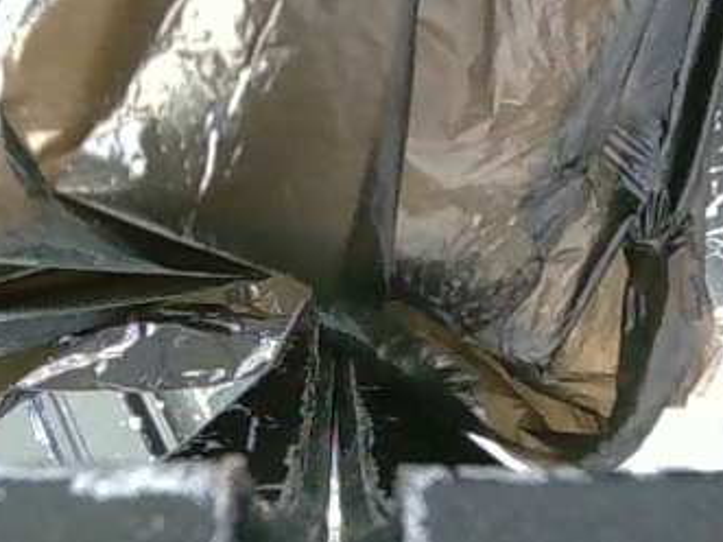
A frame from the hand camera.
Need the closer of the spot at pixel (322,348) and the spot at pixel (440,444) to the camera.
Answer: The spot at pixel (440,444).
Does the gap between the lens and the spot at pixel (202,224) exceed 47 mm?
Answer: Yep.
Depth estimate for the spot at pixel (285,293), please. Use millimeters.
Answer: 113 mm.
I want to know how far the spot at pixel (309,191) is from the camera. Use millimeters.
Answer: 98 mm.
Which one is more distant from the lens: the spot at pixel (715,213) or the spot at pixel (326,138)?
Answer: The spot at pixel (715,213).
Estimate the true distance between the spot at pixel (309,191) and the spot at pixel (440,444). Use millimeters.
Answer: 32 mm.
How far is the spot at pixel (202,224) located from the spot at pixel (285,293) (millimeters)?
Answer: 20 mm.
